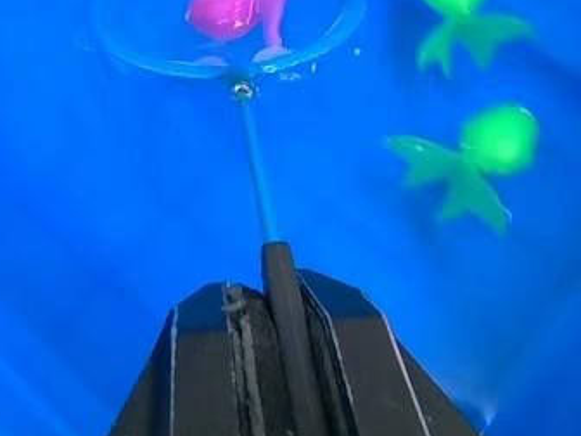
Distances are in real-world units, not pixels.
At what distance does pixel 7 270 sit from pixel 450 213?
129mm

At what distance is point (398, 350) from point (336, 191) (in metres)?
0.132

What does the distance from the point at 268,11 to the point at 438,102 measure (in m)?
0.058

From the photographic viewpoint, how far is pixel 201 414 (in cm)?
6.2

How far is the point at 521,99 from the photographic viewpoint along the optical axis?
0.707ft

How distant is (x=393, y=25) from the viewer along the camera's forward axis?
0.709 feet

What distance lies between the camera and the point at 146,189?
7.85 inches

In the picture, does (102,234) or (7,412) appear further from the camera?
(102,234)

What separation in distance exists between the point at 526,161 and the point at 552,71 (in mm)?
33

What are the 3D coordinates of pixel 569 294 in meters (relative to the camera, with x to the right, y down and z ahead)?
(0.077, 0.022, 0.196)

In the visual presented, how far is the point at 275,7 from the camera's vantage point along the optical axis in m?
0.208

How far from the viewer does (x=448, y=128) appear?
21.0 cm

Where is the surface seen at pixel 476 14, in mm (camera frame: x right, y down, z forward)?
(58, -64, 220)

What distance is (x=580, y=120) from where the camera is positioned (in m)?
0.215

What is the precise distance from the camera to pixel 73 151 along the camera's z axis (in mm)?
204

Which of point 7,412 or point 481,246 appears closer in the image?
point 7,412

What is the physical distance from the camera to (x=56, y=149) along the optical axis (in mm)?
204

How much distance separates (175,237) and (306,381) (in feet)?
0.428

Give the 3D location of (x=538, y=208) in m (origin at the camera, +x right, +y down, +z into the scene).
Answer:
(0.072, -0.003, 0.205)
